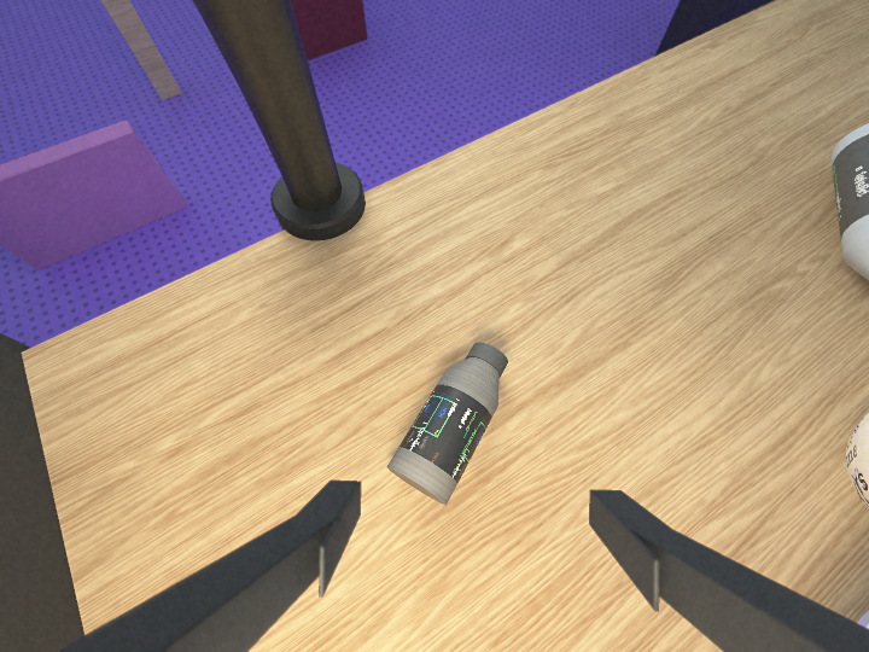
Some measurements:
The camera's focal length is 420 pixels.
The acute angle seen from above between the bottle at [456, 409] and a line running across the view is 60 deg.
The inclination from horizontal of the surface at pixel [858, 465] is 68 deg.
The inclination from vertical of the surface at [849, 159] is 8 deg.
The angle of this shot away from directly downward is 27 deg.
